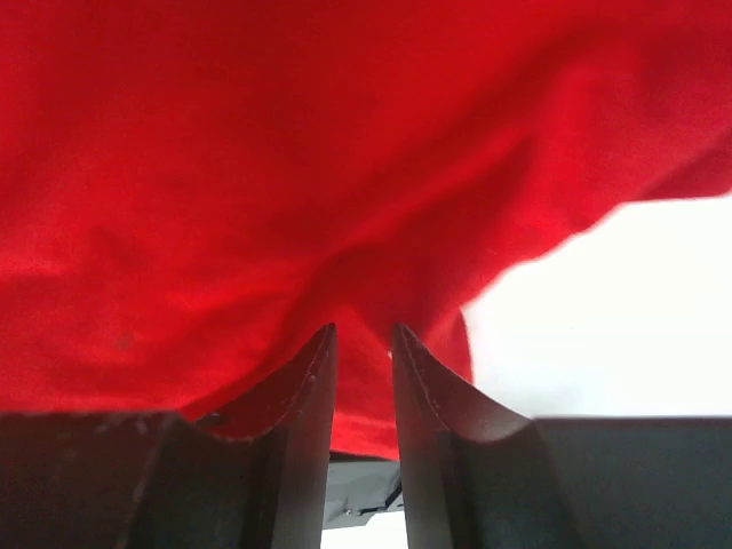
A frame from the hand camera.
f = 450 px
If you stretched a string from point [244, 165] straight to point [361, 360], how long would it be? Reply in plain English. They're about 9.2 cm apart.
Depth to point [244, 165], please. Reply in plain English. The camera is 13.4 cm from point [244, 165].
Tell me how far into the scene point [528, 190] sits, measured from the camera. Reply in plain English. 15.1 cm, roughly.
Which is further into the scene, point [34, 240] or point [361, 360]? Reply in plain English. Point [361, 360], I'd say.
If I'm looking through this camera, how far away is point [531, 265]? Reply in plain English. 19.2 cm or so.
